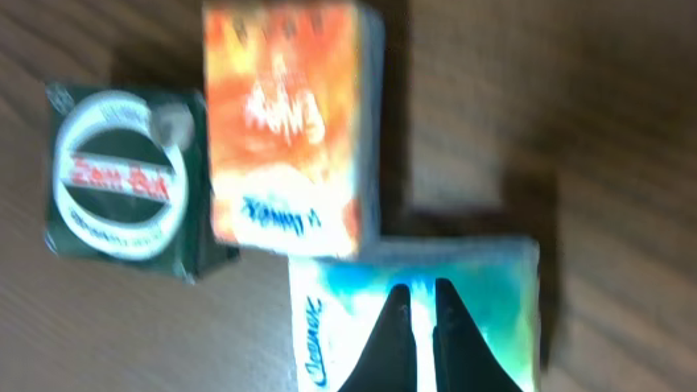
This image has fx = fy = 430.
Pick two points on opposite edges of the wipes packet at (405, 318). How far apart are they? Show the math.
True size ≈ 7.1 cm
Edge pixels: (293, 318), (537, 318)
Apparent size = 537 - 293 = 244 px
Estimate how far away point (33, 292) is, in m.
0.191
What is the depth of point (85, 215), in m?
0.148
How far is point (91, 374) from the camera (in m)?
0.188
